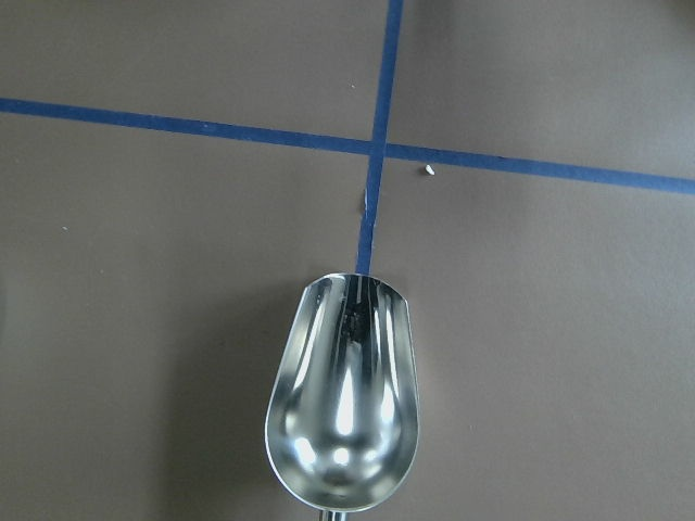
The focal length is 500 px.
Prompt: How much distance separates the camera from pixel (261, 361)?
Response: It's roughly 0.355 m from the lens.

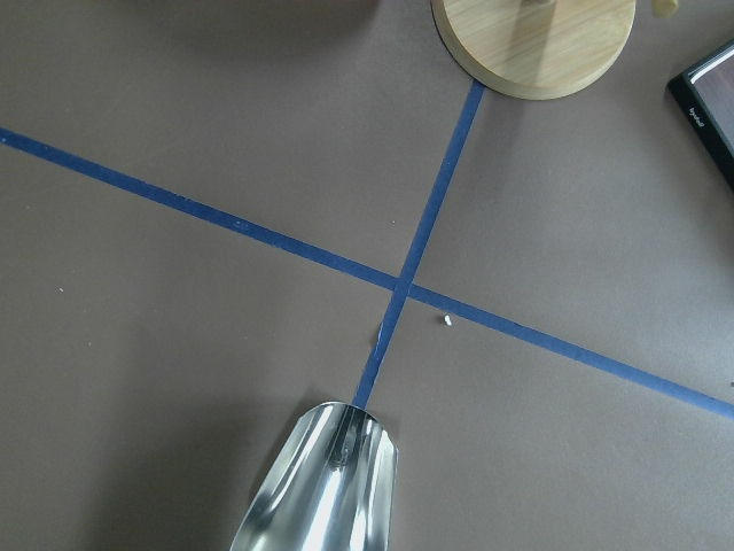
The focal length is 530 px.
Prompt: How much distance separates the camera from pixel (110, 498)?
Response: It's roughly 0.351 m from the lens.

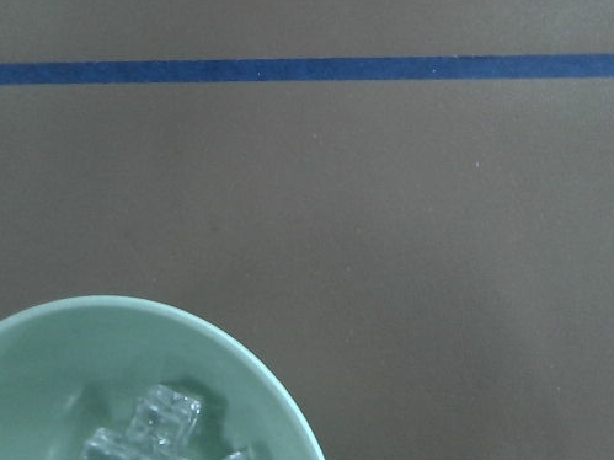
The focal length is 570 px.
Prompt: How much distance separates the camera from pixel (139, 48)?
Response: It's roughly 0.247 m from the lens.

